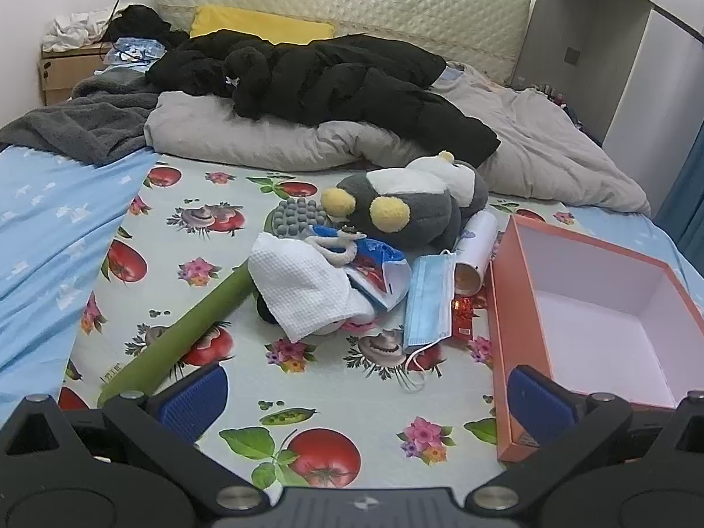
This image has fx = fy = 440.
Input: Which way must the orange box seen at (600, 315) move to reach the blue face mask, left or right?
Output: left
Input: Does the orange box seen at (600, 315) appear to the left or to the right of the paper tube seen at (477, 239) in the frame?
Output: right
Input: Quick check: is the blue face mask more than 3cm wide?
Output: yep
